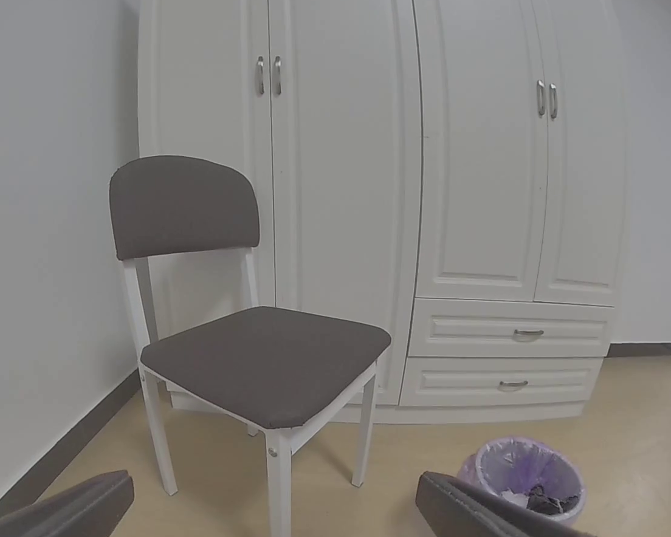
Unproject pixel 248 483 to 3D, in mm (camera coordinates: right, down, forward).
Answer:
(-211, 563, 682)

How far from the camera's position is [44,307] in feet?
2.016

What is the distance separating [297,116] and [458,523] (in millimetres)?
901

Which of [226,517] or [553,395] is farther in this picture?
[553,395]

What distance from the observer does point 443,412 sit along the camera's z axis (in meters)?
0.997

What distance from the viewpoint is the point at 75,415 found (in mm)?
675

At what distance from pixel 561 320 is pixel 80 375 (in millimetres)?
1559

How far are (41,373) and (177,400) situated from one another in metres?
0.491

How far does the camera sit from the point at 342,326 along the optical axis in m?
0.671

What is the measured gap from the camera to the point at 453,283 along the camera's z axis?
91.3cm

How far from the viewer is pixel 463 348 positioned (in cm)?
94.7

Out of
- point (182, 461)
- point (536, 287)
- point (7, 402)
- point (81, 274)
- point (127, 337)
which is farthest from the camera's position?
point (127, 337)

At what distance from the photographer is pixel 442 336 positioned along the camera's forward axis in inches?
36.88

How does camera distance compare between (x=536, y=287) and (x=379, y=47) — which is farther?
(x=536, y=287)

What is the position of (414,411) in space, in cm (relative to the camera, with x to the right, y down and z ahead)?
(28.0, 46.7, 99.2)

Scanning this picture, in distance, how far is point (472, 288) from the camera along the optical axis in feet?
3.011

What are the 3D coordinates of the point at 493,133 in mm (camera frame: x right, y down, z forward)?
(450, -384, 850)

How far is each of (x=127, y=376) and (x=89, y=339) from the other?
0.268m

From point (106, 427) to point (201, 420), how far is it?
0.341 meters

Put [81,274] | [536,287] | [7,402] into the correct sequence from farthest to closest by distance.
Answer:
1. [536,287]
2. [81,274]
3. [7,402]

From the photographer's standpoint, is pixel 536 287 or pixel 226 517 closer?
pixel 226 517

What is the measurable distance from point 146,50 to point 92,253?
0.666m

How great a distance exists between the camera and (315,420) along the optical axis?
1.399ft
